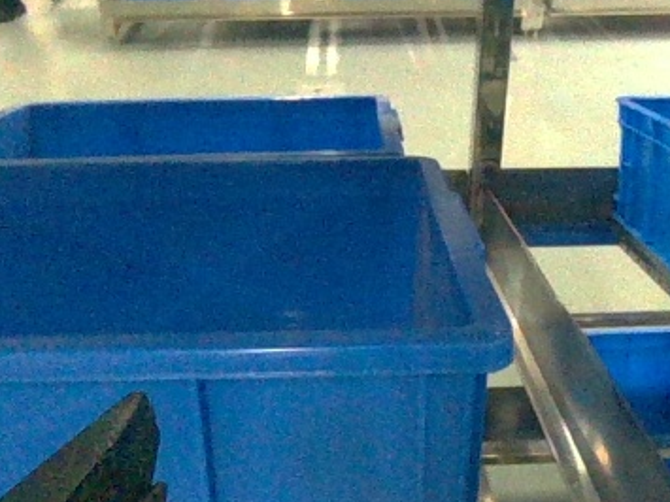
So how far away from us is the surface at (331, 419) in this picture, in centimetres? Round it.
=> 34 centimetres.
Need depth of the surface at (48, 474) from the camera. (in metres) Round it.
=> 0.09 metres or so.
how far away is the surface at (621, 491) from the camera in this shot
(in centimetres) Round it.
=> The depth is 48 centimetres.
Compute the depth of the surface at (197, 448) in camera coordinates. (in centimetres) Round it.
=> About 35 centimetres from the camera.
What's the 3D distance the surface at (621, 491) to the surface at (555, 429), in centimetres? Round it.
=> Approximately 13 centimetres.
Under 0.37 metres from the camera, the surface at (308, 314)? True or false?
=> false
